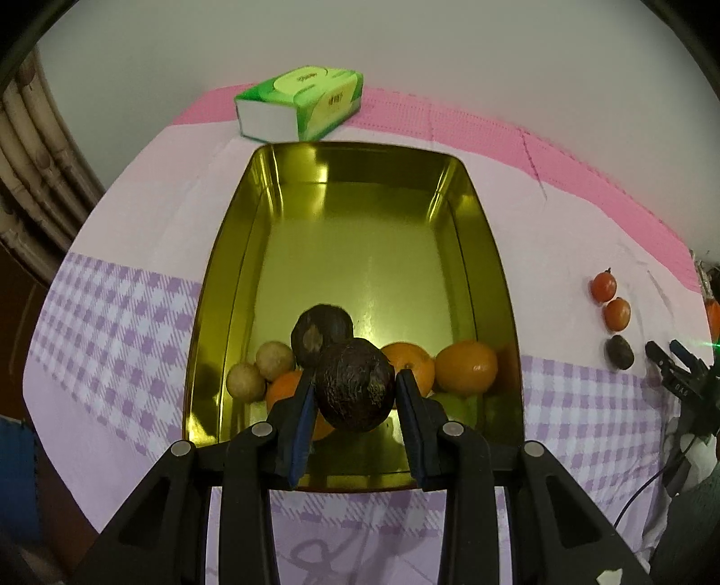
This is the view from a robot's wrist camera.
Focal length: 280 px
Looking at this photo, is pixel column 390, row 348 or pixel column 351, row 285 farther from where the picture was taken?

pixel column 351, row 285

depth from camera for pixel column 145, row 286
Answer in centimeters.

18.5 cm

Say which is nearer to the lens: pixel column 173, row 315 or pixel column 573, row 272.

pixel column 173, row 315

Between pixel column 203, row 224 and pixel column 209, row 317, which is further from where the shot was taken?

pixel column 203, row 224

Find the distance between pixel column 390, row 348 and pixel column 209, row 317. Answer in centimeters.

10.6 cm

